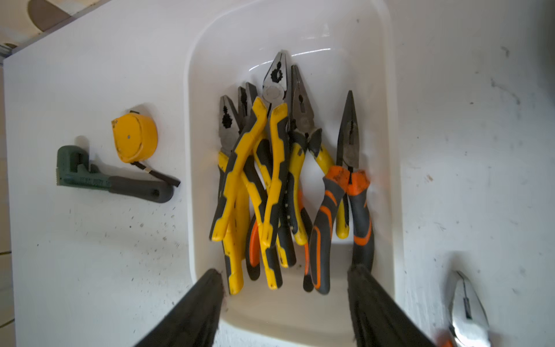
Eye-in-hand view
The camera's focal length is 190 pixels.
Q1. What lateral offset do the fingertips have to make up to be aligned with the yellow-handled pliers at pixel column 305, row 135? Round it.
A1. Right by 2 centimetres

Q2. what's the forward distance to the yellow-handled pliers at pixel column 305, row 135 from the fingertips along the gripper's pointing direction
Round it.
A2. 11 centimetres

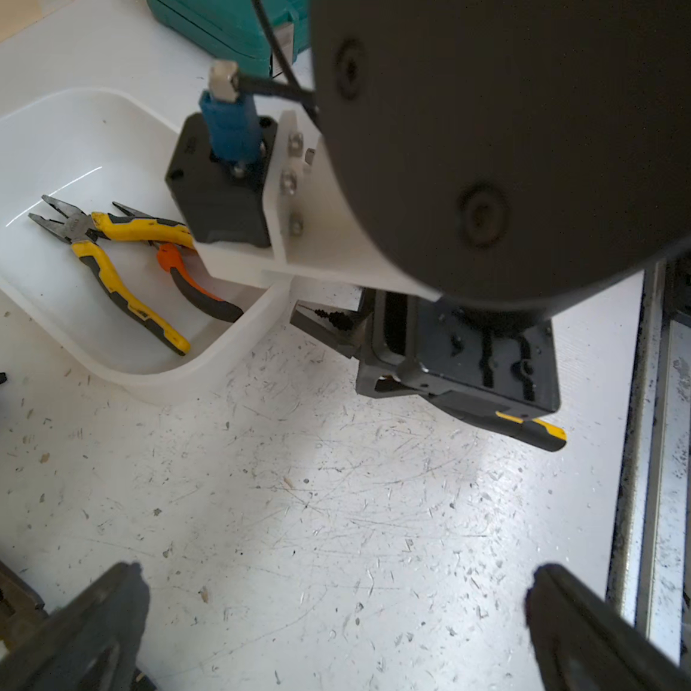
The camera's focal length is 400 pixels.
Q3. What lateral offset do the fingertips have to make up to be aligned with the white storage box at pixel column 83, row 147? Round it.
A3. Left by 22 centimetres

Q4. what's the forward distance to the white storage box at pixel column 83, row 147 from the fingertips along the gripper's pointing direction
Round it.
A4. 32 centimetres

